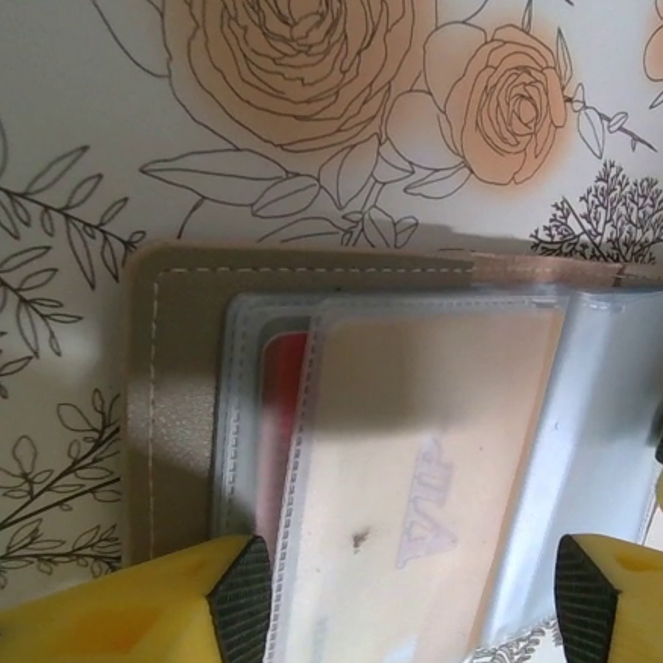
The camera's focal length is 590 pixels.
According to the wrist camera, the sleeved card seen at (413, 436) sits relative to the claw's center line at 1.1 cm up.
The approach-axis offset between the TCP and the sleeved card seen at (413, 436) is 1.9 cm.
